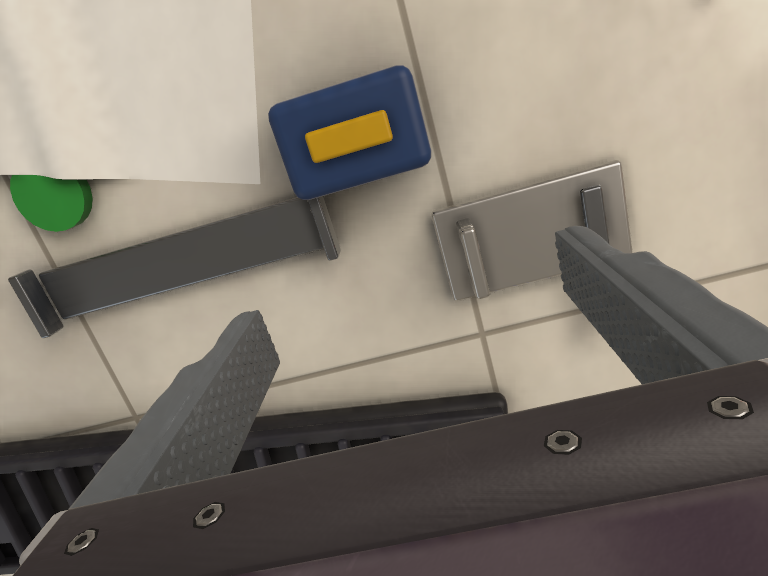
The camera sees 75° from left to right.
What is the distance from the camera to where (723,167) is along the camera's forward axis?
335mm

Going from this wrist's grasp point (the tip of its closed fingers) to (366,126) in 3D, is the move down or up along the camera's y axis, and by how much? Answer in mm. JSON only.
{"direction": "up", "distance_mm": 98}

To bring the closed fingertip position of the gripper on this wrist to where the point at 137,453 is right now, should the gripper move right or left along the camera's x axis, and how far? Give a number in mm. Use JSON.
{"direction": "left", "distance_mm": 66}

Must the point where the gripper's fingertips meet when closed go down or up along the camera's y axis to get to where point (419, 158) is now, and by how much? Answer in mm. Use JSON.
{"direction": "up", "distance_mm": 82}

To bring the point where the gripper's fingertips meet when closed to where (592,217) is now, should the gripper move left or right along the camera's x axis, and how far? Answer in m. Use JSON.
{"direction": "right", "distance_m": 0.129}

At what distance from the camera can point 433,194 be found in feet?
1.144

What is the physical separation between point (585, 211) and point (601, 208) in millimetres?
10

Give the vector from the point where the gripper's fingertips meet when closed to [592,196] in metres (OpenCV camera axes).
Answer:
(0.127, -0.065, 0.141)

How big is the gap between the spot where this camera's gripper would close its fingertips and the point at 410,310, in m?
0.196

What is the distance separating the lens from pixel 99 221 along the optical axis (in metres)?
0.364

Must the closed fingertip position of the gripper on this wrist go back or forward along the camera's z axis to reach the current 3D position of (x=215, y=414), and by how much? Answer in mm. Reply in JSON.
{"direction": "back", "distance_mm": 47}

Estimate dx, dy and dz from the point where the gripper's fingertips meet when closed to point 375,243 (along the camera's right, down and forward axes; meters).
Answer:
(-0.016, -0.037, 0.177)

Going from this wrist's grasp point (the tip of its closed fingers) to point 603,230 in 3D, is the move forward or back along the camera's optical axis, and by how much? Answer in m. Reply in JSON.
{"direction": "forward", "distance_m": 0.149}

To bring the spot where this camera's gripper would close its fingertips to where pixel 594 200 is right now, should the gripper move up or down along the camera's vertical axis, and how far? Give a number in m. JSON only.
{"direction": "up", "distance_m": 0.062}

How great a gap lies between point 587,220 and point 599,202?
0.014 m

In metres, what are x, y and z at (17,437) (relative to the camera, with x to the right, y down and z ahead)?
(-0.322, 0.131, 0.436)

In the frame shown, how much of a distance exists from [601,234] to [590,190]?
0.104 ft

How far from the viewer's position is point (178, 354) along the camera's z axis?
401mm

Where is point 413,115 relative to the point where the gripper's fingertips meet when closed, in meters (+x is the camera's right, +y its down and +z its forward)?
(0.008, -0.105, 0.105)

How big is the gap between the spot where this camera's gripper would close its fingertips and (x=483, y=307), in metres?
0.203
